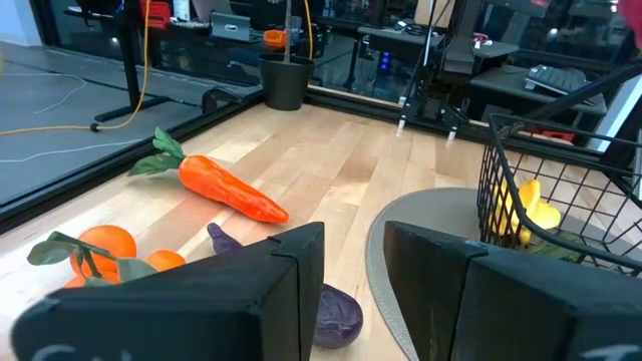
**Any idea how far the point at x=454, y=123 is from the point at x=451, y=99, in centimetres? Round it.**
about 5 centimetres

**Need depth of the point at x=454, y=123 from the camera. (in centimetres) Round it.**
about 71 centimetres

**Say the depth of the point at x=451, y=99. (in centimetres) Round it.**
about 69 centimetres

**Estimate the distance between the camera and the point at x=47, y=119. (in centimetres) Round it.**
about 250 centimetres

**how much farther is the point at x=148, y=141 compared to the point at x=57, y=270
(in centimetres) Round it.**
about 19 centimetres

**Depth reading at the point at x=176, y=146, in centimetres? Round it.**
about 41 centimetres

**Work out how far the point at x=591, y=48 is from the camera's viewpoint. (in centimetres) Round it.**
about 236 centimetres

